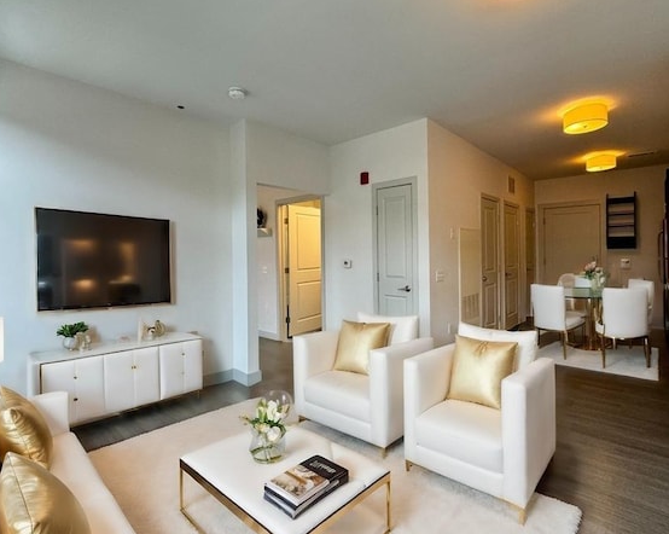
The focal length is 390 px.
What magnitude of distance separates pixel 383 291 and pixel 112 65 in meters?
3.50

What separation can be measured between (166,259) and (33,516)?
3.06m

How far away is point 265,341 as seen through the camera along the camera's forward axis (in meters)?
6.24

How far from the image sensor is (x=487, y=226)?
19.1ft

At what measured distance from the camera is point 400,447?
2683mm

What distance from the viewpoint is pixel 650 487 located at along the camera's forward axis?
224 centimetres

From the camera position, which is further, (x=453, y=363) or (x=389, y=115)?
(x=389, y=115)

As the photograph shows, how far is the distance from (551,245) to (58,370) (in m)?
8.32

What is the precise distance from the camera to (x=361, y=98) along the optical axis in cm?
366

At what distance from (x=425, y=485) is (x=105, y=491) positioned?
5.37 feet

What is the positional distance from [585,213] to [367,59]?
6507 mm

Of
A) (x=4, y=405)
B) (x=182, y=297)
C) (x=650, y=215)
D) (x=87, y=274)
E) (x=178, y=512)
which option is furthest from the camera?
(x=650, y=215)

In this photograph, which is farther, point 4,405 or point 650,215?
point 650,215

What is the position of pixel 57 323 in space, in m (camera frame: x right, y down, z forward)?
(-2.30, 0.46, 3.14)

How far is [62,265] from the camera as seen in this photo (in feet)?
10.2

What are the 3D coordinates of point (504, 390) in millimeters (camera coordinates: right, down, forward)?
(837, 611, 1937)

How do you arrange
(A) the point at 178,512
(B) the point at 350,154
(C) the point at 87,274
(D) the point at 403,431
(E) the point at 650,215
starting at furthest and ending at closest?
(E) the point at 650,215
(B) the point at 350,154
(C) the point at 87,274
(D) the point at 403,431
(A) the point at 178,512

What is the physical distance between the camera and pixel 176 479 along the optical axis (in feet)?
7.60

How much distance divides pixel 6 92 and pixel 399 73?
305 cm

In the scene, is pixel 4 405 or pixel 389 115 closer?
pixel 4 405

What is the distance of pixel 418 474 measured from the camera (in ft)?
7.68

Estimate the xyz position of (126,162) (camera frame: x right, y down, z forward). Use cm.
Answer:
(-194, -97, 353)

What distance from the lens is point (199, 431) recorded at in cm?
295
